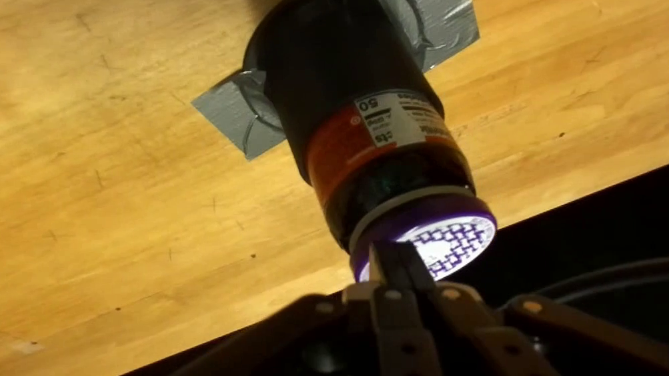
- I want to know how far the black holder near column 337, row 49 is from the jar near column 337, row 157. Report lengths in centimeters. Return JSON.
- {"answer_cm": 6}
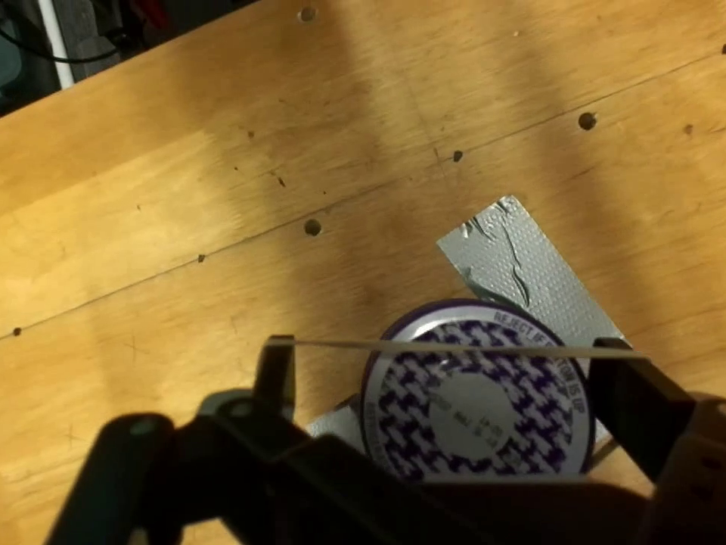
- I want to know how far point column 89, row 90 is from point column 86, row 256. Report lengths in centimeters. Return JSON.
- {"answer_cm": 11}
